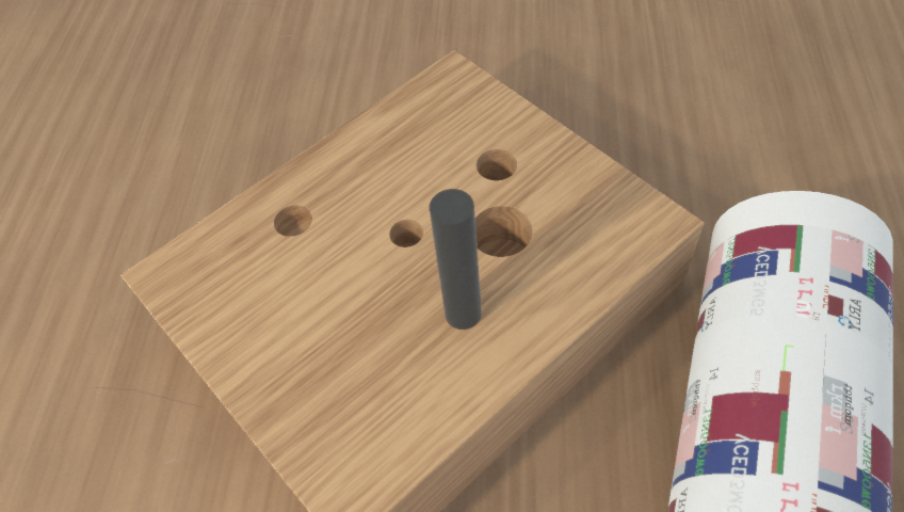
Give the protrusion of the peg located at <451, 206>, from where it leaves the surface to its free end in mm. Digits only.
61

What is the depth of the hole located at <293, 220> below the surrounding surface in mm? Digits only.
8

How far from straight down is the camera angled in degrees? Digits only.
34

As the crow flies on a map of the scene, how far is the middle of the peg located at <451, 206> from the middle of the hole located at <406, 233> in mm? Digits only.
41

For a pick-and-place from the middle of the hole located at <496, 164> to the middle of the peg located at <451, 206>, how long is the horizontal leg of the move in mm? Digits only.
69

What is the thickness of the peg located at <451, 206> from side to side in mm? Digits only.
13

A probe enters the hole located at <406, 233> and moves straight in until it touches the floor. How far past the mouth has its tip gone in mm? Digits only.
15

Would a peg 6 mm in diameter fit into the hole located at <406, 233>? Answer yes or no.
yes

